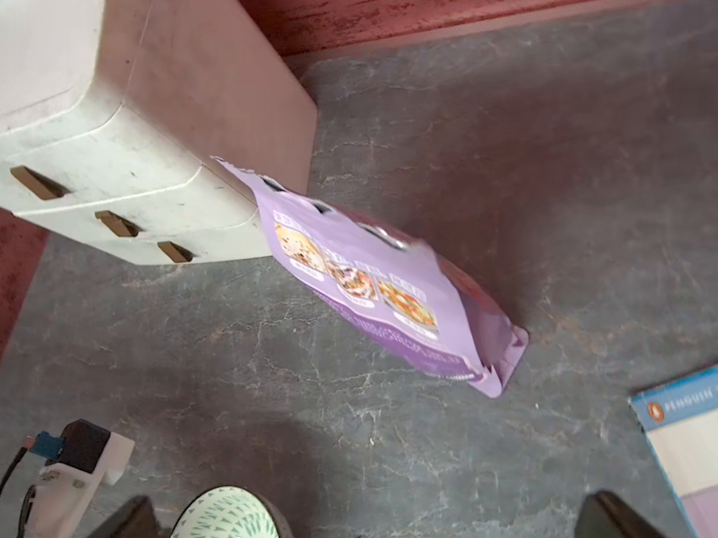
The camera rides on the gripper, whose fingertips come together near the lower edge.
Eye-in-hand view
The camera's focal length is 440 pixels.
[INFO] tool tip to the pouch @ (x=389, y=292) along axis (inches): 6
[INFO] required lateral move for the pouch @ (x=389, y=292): right
